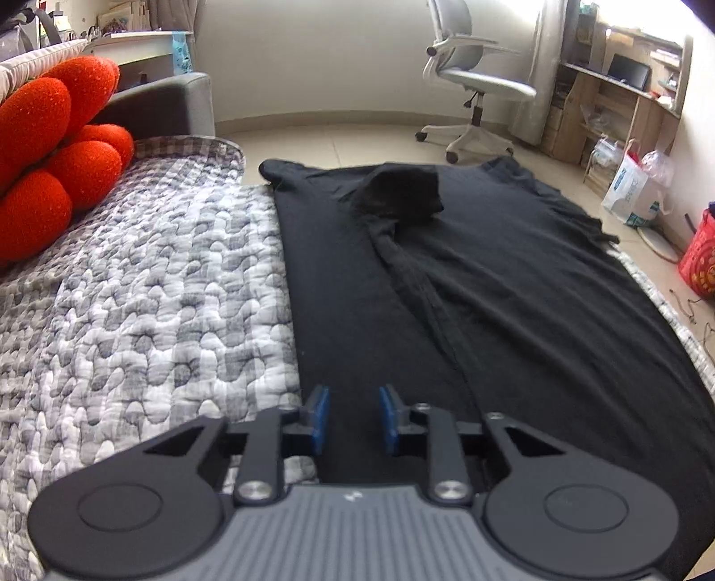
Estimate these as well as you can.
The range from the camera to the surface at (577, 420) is 164 millimeters.
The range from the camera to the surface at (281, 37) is 1441 millimeters.
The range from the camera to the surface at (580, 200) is 1382 millimeters.
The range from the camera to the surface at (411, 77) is 1740 millimeters.
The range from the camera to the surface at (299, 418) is 104 millimeters.
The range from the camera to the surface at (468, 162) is 1528 millimeters.
